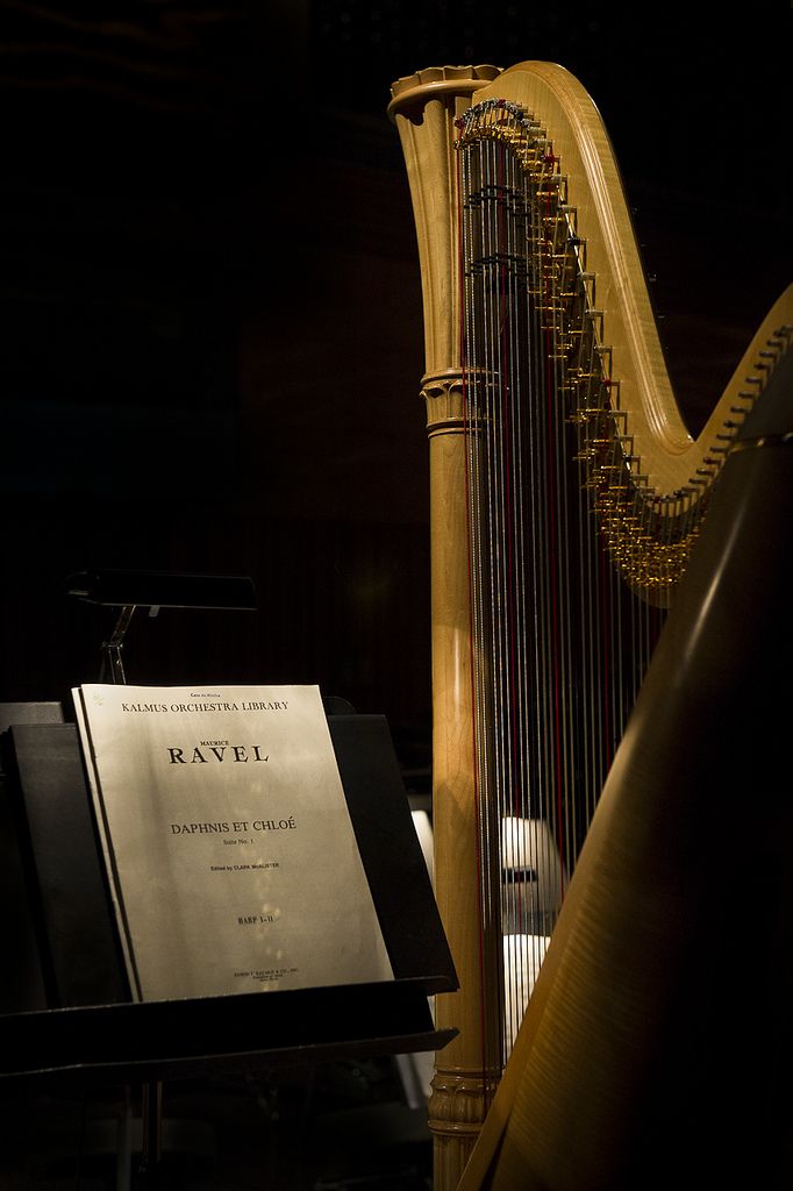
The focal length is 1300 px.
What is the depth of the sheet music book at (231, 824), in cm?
118.8
